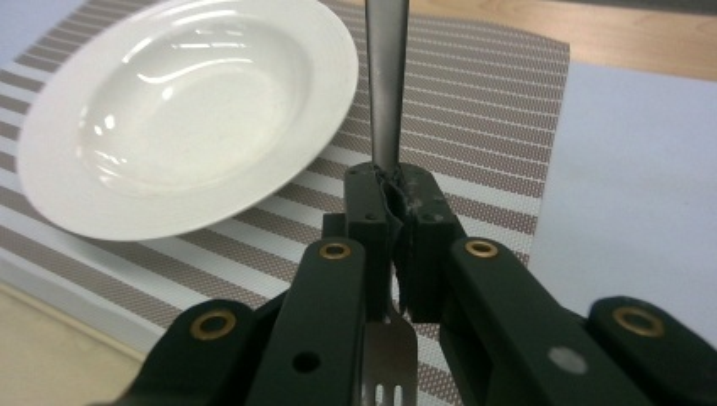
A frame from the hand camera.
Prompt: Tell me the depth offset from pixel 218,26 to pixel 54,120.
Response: roughly -4.1 centimeters

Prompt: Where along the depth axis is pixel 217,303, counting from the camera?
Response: roughly 6.5 centimeters

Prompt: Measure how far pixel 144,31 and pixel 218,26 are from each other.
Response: roughly 5.6 centimeters

